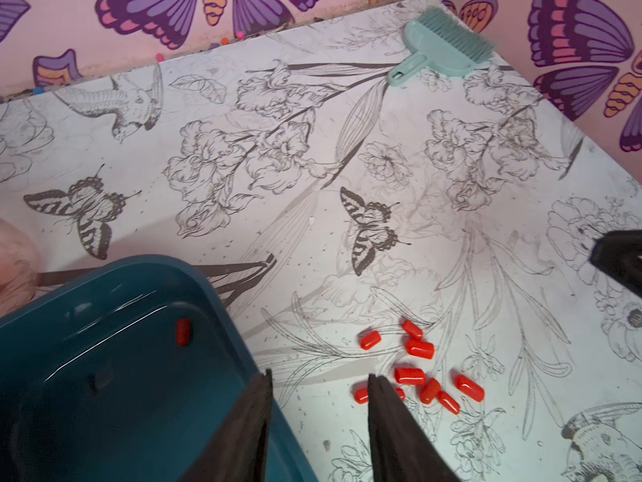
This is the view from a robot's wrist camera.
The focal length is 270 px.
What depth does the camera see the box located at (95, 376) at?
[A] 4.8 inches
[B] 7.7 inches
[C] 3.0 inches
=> [B] 7.7 inches
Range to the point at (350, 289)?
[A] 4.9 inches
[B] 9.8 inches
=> [B] 9.8 inches
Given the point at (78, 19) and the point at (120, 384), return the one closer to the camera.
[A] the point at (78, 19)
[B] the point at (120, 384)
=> [B] the point at (120, 384)
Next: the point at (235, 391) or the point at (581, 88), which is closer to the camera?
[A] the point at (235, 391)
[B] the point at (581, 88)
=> [A] the point at (235, 391)
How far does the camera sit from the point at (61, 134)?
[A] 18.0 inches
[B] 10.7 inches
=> [B] 10.7 inches
